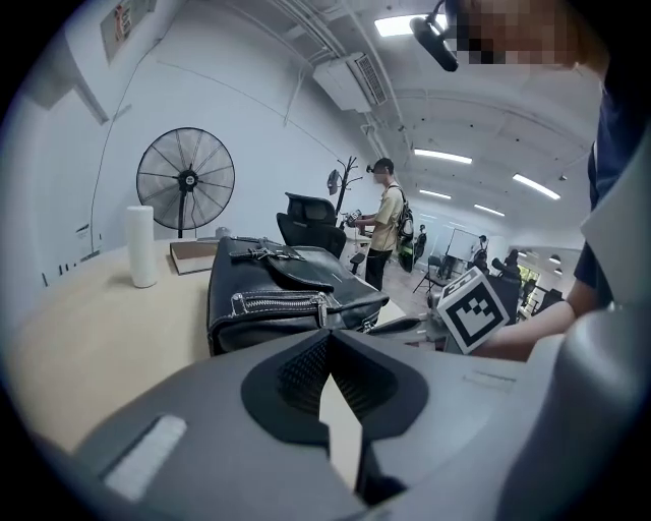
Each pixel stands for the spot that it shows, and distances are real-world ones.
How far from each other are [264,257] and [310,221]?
0.672m

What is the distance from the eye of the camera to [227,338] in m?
0.114

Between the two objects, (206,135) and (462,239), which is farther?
(462,239)

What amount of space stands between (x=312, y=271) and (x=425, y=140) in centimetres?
414.4

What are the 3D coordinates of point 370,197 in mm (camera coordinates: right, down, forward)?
(1208, -1609, 4050)

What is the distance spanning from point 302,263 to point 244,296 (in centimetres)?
13.4

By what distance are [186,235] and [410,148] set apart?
4303 millimetres

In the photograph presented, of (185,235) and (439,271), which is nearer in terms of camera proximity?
(185,235)

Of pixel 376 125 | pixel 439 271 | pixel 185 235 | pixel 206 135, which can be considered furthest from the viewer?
pixel 439 271

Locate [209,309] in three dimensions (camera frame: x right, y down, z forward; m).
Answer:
(-0.119, 0.055, 0.127)

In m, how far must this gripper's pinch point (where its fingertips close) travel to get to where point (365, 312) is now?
0.135

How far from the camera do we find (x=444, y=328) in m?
0.146

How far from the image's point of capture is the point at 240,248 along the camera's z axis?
240 millimetres

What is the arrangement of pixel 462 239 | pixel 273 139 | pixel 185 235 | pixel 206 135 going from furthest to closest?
pixel 462 239 → pixel 273 139 → pixel 185 235 → pixel 206 135

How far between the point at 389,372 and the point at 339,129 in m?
3.231

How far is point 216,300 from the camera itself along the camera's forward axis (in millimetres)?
131

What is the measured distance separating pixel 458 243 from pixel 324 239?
14.644ft

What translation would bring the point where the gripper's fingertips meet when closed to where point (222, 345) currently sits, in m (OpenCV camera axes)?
(-0.106, 0.030, 0.004)

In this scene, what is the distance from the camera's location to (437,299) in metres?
0.184

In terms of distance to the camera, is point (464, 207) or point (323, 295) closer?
point (323, 295)

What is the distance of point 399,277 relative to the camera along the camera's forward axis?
3.421 m

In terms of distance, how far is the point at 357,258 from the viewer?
4.156 ft

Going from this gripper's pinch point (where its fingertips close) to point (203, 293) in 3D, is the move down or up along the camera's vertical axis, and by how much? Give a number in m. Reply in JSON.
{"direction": "down", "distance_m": 0.030}

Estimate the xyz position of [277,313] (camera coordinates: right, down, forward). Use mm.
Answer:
(-48, 56, 137)

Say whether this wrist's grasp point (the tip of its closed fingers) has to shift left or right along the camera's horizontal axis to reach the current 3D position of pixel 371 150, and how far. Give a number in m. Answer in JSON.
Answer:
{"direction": "right", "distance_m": 1.110}

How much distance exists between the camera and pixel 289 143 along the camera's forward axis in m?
1.713

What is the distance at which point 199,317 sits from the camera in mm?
214
